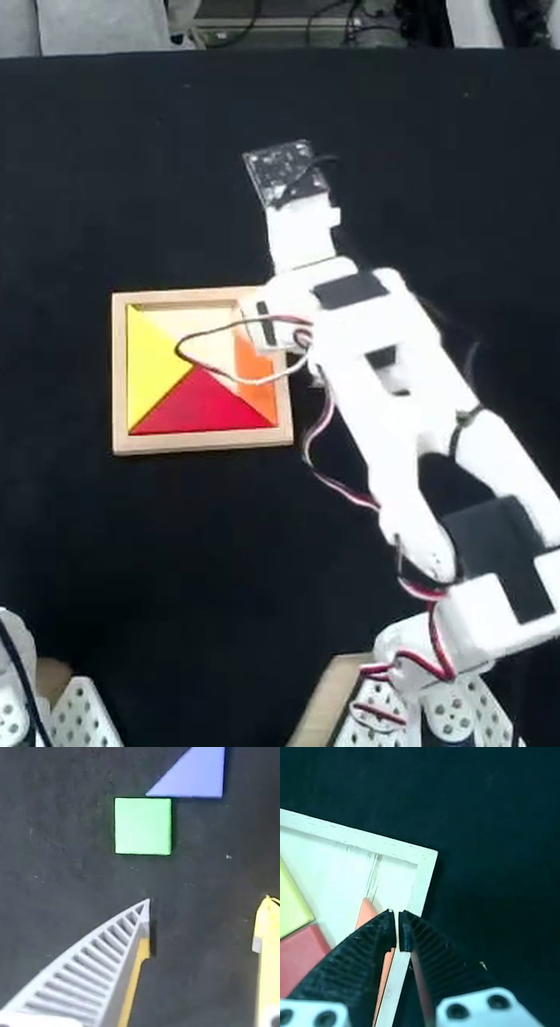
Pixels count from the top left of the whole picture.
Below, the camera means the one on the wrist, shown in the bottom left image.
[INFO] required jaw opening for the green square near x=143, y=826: 36 mm
